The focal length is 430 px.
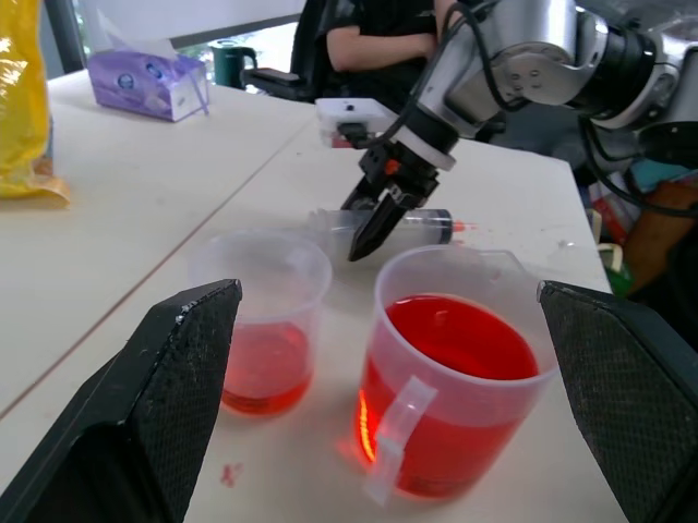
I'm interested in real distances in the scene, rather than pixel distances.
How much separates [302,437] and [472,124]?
25.3 centimetres

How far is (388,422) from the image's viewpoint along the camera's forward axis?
6.64 inches

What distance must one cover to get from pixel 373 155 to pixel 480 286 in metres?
0.160

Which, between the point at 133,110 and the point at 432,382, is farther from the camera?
the point at 133,110

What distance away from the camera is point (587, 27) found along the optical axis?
0.275 meters

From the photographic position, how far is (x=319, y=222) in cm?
38.5

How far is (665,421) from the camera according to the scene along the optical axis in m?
0.062

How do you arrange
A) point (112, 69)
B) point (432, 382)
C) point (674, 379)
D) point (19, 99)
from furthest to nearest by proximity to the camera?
1. point (112, 69)
2. point (19, 99)
3. point (432, 382)
4. point (674, 379)

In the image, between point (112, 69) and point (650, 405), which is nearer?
point (650, 405)

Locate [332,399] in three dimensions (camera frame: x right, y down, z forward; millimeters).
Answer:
(-9, 84, 270)

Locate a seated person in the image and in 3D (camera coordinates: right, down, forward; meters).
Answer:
(382, 45), at (0.088, -0.538, 1.039)

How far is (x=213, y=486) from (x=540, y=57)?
1.041 ft

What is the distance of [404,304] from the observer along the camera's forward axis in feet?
0.783

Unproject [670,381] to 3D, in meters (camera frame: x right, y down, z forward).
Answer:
(0.047, 0.017, 0.061)

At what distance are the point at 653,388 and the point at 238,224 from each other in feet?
1.238

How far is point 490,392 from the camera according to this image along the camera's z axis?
0.168 meters

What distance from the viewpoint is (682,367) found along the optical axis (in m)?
0.062

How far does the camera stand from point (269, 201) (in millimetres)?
448
